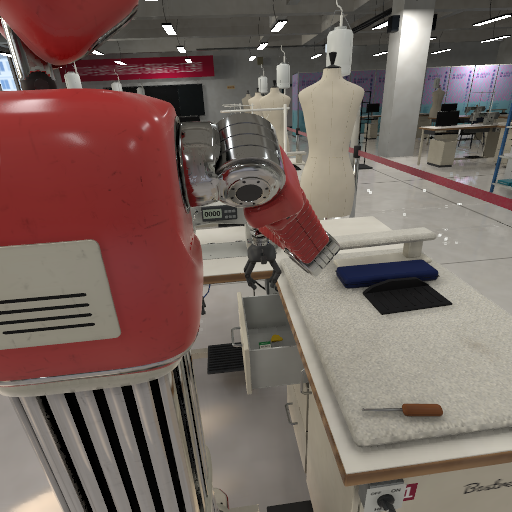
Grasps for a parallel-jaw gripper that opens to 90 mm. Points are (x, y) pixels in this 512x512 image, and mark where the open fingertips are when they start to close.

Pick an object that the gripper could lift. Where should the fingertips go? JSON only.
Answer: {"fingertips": [[398, 405], [404, 421]]}

